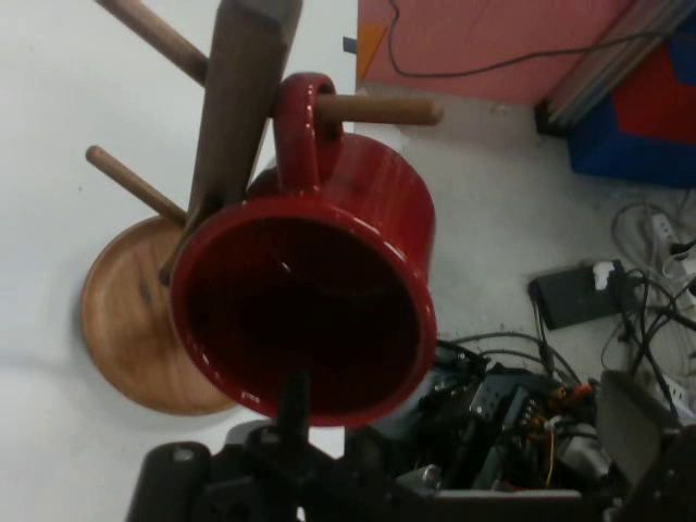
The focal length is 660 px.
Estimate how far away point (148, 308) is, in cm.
46.5
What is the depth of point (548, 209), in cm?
134.6
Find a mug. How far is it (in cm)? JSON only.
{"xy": [302, 277], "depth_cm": 33.3}
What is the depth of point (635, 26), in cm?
115.5
